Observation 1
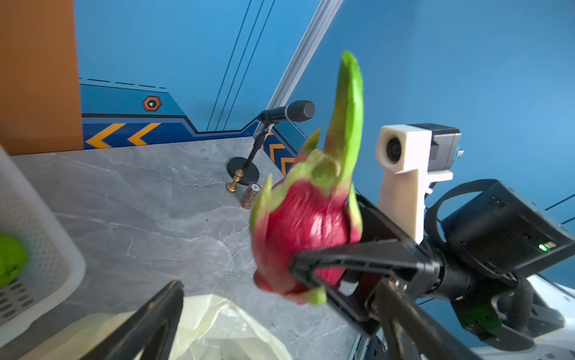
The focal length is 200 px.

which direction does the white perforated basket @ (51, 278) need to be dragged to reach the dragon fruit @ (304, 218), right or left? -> right
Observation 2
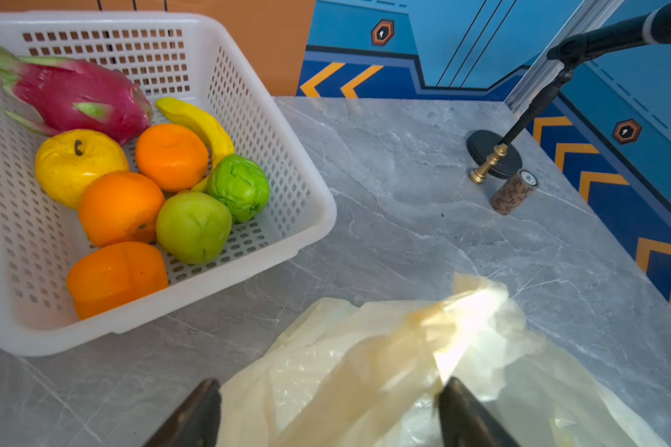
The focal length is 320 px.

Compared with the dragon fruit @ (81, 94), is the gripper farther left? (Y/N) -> N
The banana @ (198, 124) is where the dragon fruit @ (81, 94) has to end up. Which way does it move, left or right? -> right
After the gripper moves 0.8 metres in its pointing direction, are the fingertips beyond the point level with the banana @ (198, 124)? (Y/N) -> Y
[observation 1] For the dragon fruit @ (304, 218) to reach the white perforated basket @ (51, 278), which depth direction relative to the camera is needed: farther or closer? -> farther
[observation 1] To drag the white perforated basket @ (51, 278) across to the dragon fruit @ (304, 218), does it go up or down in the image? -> up
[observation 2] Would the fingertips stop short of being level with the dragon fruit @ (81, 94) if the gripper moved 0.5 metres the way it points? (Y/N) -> N
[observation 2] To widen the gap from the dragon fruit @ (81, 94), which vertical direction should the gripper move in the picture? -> down
